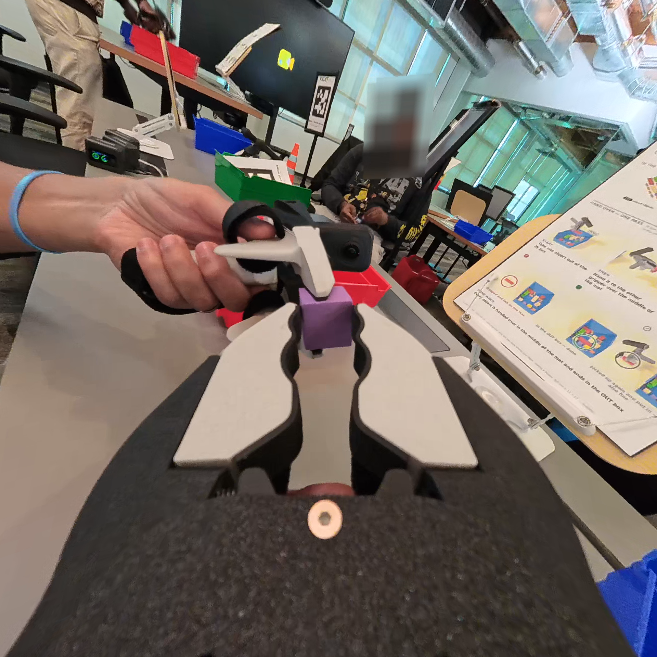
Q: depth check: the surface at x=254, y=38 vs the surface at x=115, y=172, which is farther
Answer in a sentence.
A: Of the surface at x=254, y=38 and the surface at x=115, y=172, the one farther from the camera is the surface at x=254, y=38.
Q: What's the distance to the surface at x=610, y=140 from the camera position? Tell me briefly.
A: The scene depth at the surface at x=610, y=140 is 14.2 feet.
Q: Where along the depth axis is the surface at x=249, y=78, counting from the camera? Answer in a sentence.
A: Seen from the camera, the surface at x=249, y=78 lies at a depth of 9.8 feet.
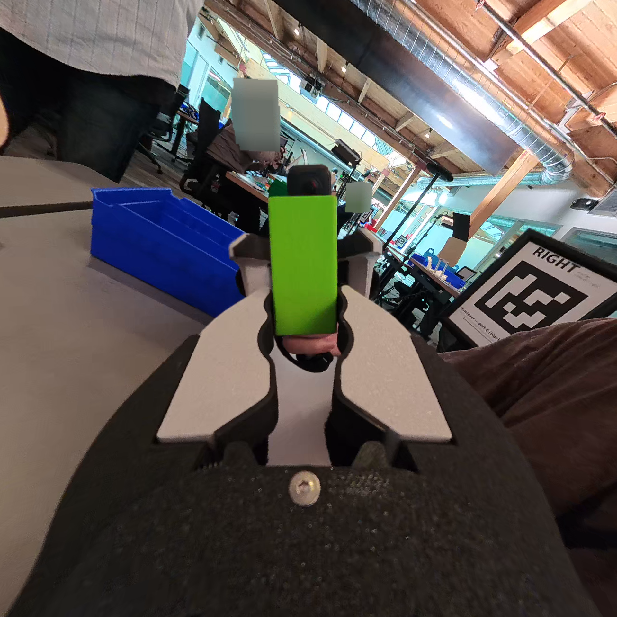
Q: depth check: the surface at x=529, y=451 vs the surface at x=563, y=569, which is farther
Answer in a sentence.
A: Of the surface at x=529, y=451 and the surface at x=563, y=569, the one farther from the camera is the surface at x=529, y=451.
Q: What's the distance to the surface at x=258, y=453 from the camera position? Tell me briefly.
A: The scene depth at the surface at x=258, y=453 is 1.0 feet.
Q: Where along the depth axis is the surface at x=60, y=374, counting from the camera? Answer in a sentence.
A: Seen from the camera, the surface at x=60, y=374 lies at a depth of 0.8 feet.
